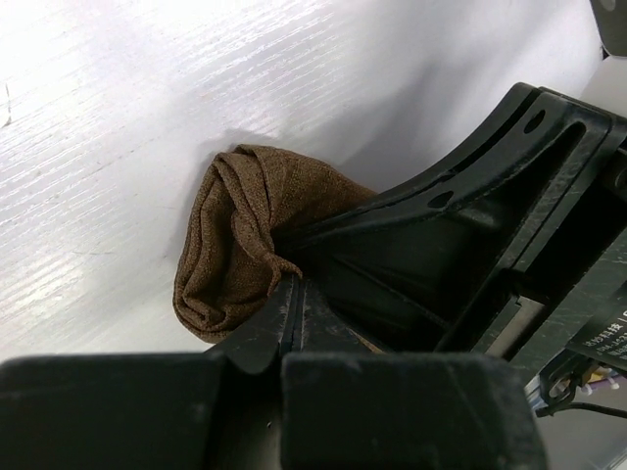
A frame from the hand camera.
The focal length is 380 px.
Measure the straight-line distance from the cloth at (236,236) to pixel (131,169). No need to be exact. Tell me briefly.
Best guess: 4 cm.

Measure the straight-line distance from pixel (129,53) to pixel (425,189). No need to be exact. Tell me briefly.
Best guess: 11 cm.

Measure the straight-line distance from pixel (265,145) to pixel (350,17). No need to be exact. Tell me briefly.
Best guess: 6 cm.

Measure the straight-line distance from pixel (247,94) to pixel (319,77). No need to be exact. Tell me briefly.
Best guess: 3 cm.

Depth to pixel (350,17), please. No need to be exact. Tell me briefly.
It's roughly 15 cm from the lens.

I want to know how far the cloth at (236,236) is from the camera. No need to be exact. Tell me briefly.
Close to 15 cm.

how far away is pixel (131,169) from the camera in this shot
No need to be exact. Tell me briefly.
Looks like 14 cm.

